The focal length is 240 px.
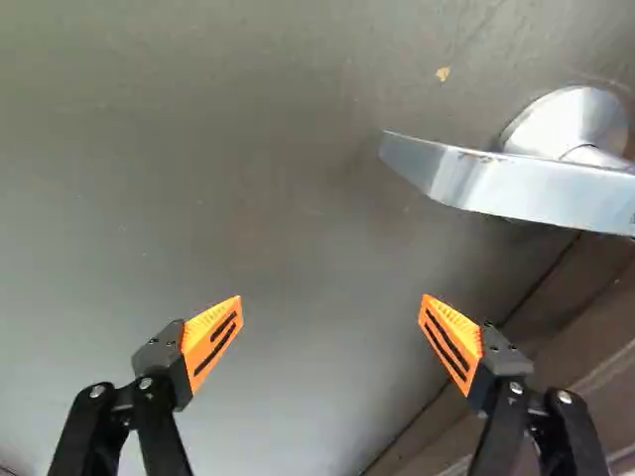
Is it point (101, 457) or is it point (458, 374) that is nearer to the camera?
point (101, 457)

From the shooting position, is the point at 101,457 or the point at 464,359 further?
the point at 464,359

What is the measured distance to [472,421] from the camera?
0.254 metres

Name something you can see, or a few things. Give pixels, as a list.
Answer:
- silver lever handle (516,189)

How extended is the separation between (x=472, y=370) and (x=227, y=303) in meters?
0.151

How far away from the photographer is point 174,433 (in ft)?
0.279

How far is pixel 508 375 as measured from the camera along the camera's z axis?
0.108 m

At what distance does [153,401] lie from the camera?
96 millimetres

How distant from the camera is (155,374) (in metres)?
0.104

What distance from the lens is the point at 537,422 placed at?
10.0cm

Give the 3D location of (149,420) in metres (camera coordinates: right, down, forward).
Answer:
(-0.067, 0.066, 0.088)

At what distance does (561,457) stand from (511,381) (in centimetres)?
3.0

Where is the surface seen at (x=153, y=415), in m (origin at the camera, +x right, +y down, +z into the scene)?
(-0.067, 0.065, 0.090)

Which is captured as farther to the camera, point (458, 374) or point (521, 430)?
point (458, 374)

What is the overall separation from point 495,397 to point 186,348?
0.485ft

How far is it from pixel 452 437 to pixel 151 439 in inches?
12.64

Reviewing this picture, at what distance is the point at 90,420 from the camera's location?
8.7 centimetres

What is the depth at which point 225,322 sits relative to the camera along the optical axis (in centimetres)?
15.7
